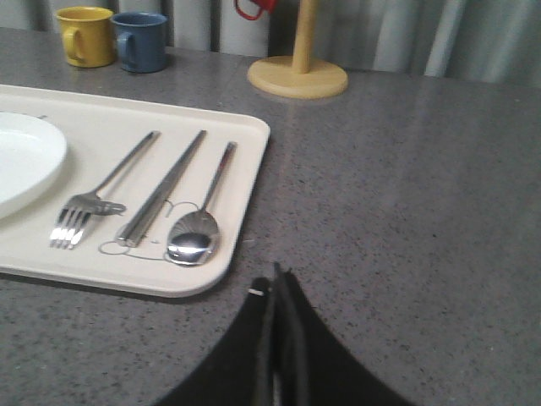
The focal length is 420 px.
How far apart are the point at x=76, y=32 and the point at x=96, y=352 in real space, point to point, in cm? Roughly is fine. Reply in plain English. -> It comes to 47 centimeters.
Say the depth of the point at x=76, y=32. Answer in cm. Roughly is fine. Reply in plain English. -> Maybe 56 centimeters.
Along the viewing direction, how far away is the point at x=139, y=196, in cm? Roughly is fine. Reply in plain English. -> I'd say 35 centimeters.
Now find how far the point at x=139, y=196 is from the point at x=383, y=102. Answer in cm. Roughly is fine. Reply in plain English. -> About 37 centimeters, straight-line.
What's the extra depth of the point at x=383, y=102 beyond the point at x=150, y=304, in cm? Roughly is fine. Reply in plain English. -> Depth difference is 31 centimeters.
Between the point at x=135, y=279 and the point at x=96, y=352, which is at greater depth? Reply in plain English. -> The point at x=135, y=279 lies farther out.
